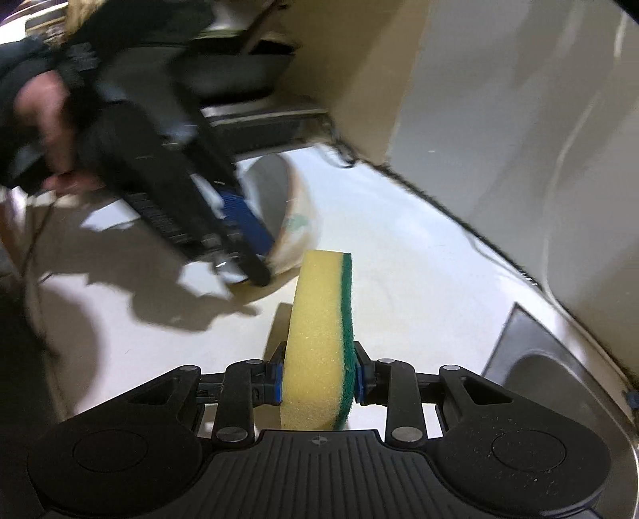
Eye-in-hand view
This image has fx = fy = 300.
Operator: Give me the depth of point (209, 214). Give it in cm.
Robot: 14.3
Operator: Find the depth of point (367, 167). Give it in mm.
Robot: 488
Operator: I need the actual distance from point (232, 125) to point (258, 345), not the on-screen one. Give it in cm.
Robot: 28.8
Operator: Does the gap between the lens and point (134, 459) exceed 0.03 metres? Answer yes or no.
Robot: yes
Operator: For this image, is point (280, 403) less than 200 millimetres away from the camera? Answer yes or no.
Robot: yes
